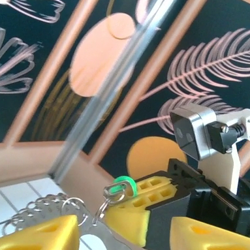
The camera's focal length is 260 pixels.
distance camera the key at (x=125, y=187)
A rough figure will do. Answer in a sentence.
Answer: That's 22 cm.
